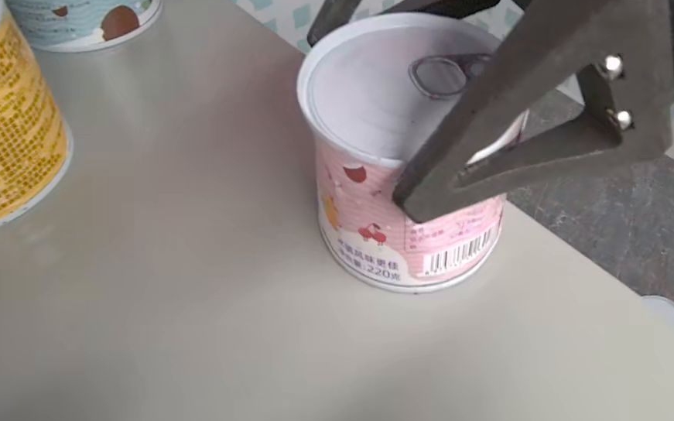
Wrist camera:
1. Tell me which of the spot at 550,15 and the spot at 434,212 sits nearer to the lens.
Going with the spot at 550,15.
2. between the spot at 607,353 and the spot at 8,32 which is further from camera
The spot at 8,32 lies farther out.
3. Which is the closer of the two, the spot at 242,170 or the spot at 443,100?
The spot at 443,100 is in front.
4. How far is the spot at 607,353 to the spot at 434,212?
Around 8.6 cm.
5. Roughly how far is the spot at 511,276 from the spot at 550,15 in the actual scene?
Straight line: 10.6 cm.
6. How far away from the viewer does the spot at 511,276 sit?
19.1 cm.
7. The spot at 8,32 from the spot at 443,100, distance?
They're about 15.1 cm apart.
